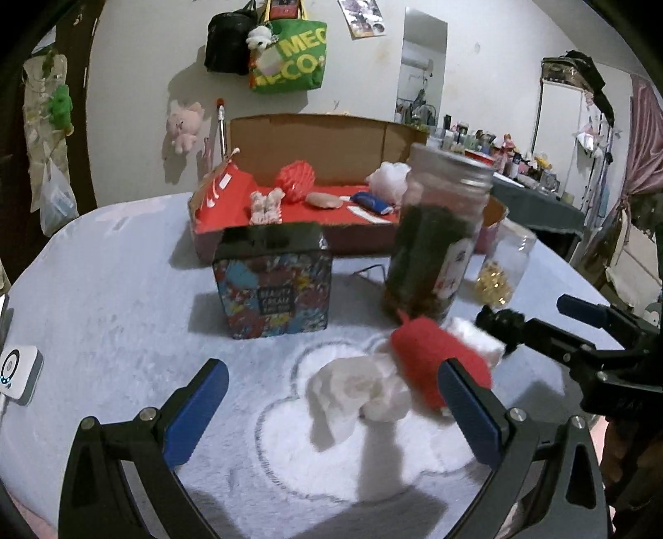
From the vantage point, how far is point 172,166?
1.017 metres

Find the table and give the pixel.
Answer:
(103, 290)

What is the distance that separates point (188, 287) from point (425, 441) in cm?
21.4

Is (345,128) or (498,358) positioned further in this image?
(345,128)

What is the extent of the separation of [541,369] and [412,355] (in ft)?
0.429

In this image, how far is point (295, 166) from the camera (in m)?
0.356

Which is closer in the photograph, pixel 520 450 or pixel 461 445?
pixel 520 450

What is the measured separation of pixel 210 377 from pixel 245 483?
0.059 metres

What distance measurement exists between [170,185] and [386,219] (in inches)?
50.10

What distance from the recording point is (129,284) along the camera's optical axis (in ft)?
0.629

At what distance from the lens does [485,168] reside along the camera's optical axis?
113 mm

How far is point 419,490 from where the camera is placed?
91 millimetres

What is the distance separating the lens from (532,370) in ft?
0.493

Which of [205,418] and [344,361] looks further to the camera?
[344,361]

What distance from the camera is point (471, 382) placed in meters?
0.082

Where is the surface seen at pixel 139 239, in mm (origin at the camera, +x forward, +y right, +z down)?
(261, -254, -64)

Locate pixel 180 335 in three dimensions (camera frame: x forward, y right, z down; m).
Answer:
(0.157, -0.109, 0.034)

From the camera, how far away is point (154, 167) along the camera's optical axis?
3.223 ft

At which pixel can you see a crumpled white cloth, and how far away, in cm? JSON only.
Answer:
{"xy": [356, 394], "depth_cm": 12.3}
